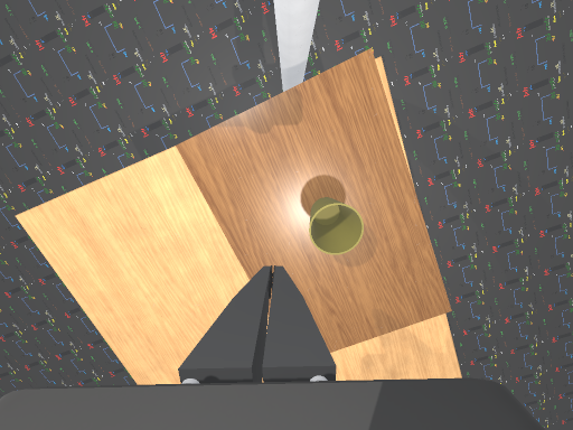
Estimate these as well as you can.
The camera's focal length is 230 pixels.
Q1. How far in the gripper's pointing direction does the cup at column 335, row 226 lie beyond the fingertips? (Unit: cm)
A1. Approximately 30.7 cm.

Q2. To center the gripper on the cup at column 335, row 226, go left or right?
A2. Right, that's it.

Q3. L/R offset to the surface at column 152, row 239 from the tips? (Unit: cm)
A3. Roughly 27.7 cm left for the surface at column 152, row 239.

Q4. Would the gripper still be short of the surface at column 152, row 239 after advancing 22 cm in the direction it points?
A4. yes

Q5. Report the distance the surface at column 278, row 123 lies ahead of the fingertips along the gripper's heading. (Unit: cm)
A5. Still 33.4 cm.

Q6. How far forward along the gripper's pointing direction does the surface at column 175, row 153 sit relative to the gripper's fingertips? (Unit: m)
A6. Approx. 0.336 m.

